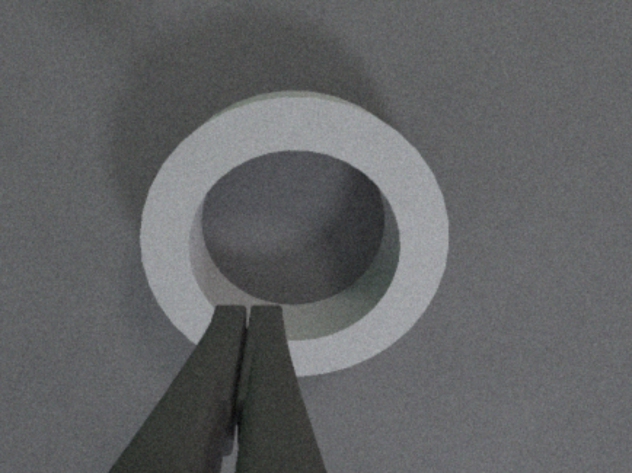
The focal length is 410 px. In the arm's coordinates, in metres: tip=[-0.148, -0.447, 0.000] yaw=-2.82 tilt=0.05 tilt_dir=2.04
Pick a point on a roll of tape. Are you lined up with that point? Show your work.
Roll of tape: at (341, 315)
Going straight down, the gripper lands at: (262, 225)
Error right in the image ≈ 0.031 m
Error up in the image ≈ -0.033 m
Image right, in the arm's axes = (cos(yaw), sin(yaw)) = (cos(-2.82), sin(-2.82)) = (-0.949, -0.316)
Image up, in the arm's axes = (-sin(yaw), cos(yaw)) = (0.316, -0.949)
Move = error right * image right + error up * image up = 0.031 * (-0.949, -0.316) + (-0.033) * (0.316, -0.949) = (-0.040, 0.022) m
Target = tip + move = (-0.148, -0.447) + (-0.040, 0.022) = (-0.188, -0.425) m
Length of the move = sqrt((-0.040)^2 + 0.022^2) = 0.046 m
Lined up (within 0.02 m)? 0.046 >= 0.02, so no
